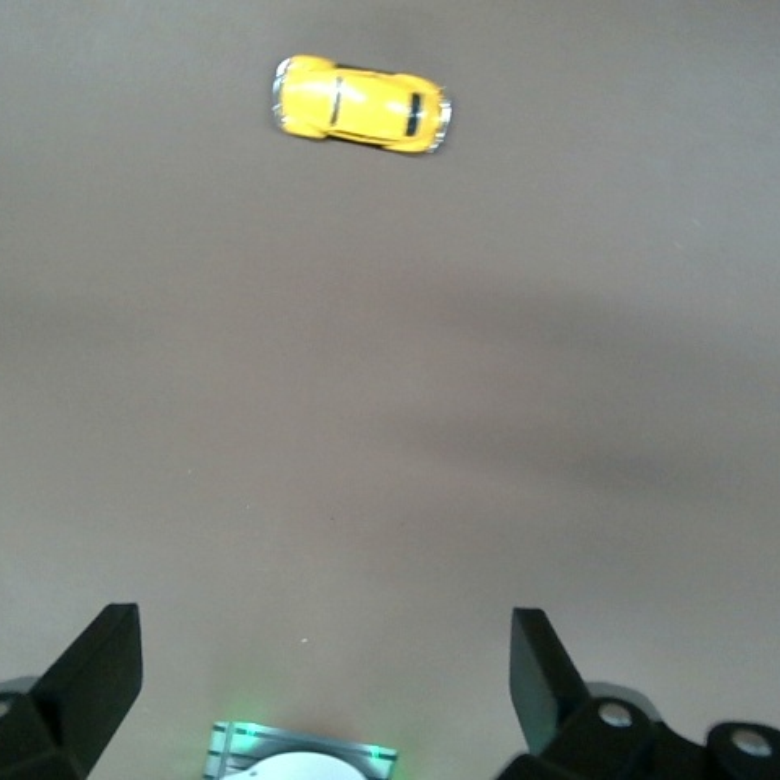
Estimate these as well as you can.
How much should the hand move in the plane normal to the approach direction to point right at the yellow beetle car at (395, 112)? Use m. 0.027 to the right, then 0.206 up
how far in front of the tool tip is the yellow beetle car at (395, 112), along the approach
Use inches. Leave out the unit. 9.9
